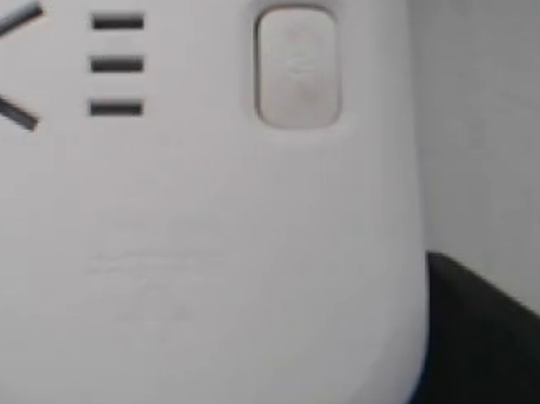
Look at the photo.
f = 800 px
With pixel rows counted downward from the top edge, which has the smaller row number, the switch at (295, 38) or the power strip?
the switch
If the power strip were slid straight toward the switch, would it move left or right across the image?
right
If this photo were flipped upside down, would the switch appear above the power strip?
no
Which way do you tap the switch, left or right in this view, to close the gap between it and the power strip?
left
